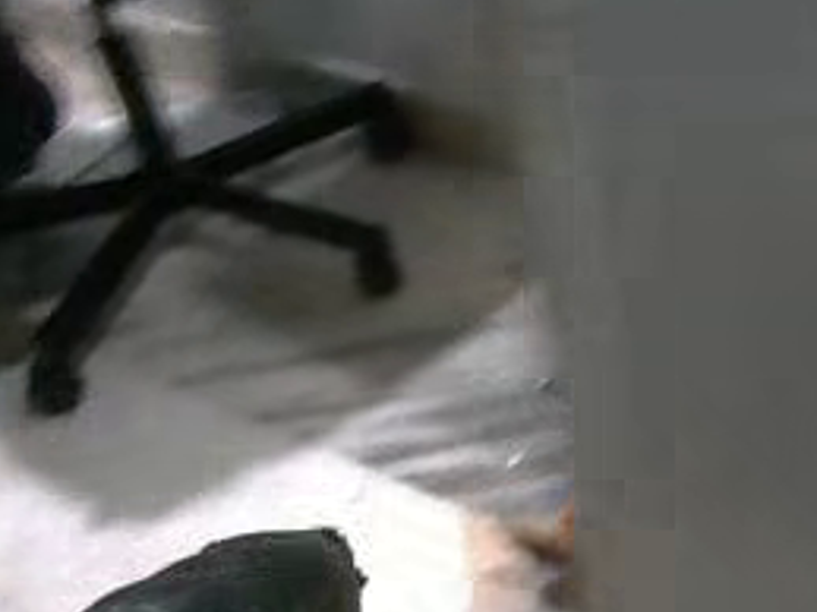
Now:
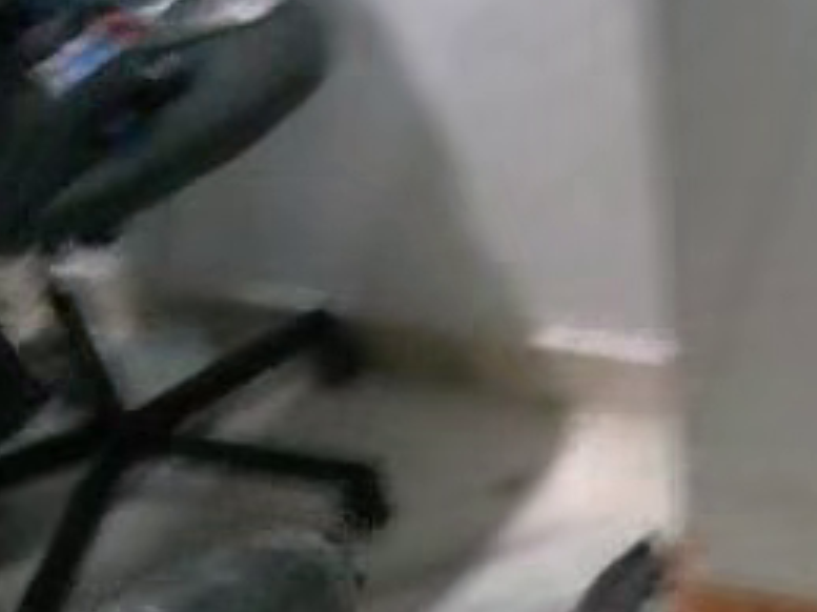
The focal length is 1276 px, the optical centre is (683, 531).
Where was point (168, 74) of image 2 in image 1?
out of view
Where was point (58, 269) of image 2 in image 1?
[111, 14]
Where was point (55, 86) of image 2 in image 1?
out of view
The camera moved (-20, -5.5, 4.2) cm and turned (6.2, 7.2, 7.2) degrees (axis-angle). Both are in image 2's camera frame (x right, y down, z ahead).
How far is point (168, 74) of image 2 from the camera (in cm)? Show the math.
Match in image 1: out of view, so can't triangulate
Depth by eye ~ 101.3 cm
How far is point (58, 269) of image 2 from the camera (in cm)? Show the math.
Match in image 1: (111, 14)
Lens distortion: small
Corrected for the turn = (111, 14) rotated by (-6.2, -7.2, -7.2) degrees = (-125, 226)
Parallax in x = -125 - 58 = -183 px
Pixels from centre = -125 - 683 = -808 px
Depth = (focal length * move right - pixels from centre * move ahead) / parallax = (1276 * (-20) - (-808) * 4.2) / (-183) = (-25520 - (-3393.6)) / (-183) = -22126.4 / (-183) = 120.9 cm
